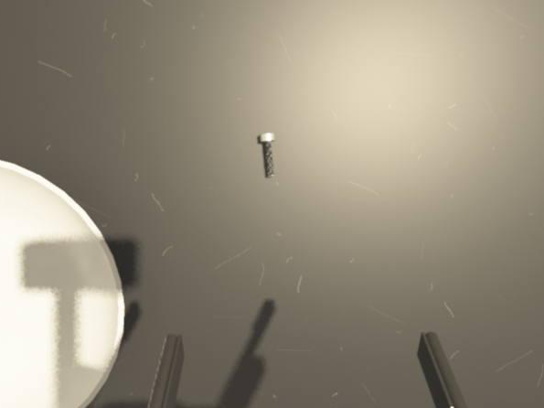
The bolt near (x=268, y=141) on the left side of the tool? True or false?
True.
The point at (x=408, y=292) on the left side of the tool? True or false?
False.
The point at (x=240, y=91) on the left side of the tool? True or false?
True.
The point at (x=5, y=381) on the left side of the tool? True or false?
True.
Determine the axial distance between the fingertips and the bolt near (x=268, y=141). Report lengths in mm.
Looks like 165 mm.
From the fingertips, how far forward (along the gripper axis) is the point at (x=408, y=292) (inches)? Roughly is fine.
The point at (x=408, y=292): 5 in.
